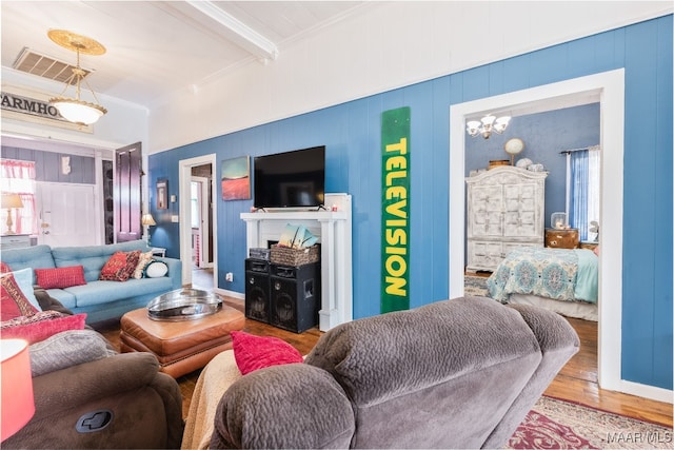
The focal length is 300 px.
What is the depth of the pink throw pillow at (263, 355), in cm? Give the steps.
Endpoints: (236, 366), (300, 352)
Actual size ≈ 20.8 cm
Size in the image = √((300 - 236)² + (366 - 352)²) = 66 px
Depth = focal length × actual size / size in the image = 300 × 20.8 / 66 = 94.5 cm
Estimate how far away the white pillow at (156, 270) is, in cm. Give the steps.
Endpoints: (145, 269), (168, 269)
Actual size ≈ 27.4 cm
Size in the image = 168 - 145 = 23 px
Depth = focal length × actual size / size in the image = 300 × 27.4 / 23 = 357.4 cm
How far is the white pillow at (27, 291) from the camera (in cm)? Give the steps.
Endpoints: (28, 267), (38, 311)
Actual size ≈ 32.6 cm
Size in the image = √((38 - 28)² + (311 - 267)²) = 45 px
Depth = focal length × actual size / size in the image = 300 × 32.6 / 45 = 217.3 cm
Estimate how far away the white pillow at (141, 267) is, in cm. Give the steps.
Endpoints: (147, 251), (137, 279)
Actual size ≈ 35.0 cm
Size in the image = √((147 - 137)² + (279 - 251)²) = 30 px
Depth = focal length × actual size / size in the image = 300 × 35.0 / 30 = 350.0 cm
